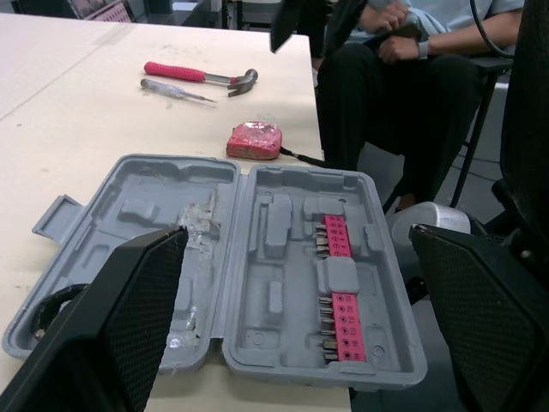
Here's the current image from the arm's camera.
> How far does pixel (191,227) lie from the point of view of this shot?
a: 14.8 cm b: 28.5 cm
b
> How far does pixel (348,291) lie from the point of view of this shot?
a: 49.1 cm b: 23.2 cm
b
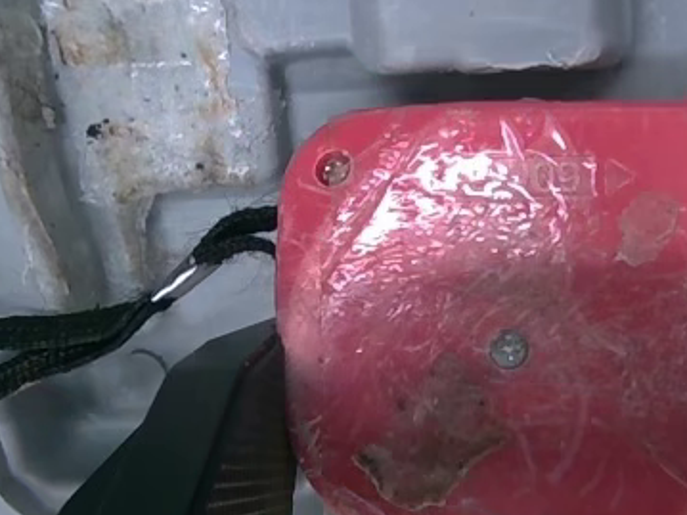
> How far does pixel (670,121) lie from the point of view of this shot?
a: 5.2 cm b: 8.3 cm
b
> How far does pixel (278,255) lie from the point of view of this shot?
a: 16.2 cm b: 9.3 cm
b
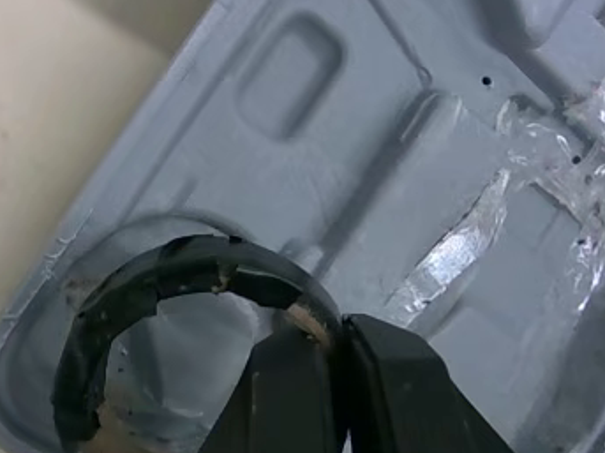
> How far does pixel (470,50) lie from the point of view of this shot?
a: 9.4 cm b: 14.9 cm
b
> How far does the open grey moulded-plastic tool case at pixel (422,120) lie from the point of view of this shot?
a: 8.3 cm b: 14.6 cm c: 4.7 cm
b
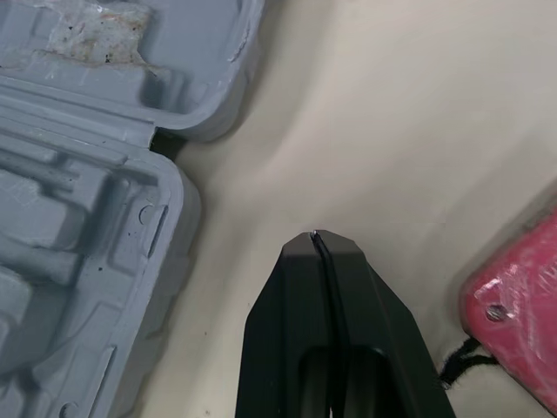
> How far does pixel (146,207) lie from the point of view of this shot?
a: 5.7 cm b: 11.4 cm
b
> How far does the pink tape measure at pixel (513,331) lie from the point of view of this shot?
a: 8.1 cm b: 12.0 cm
a
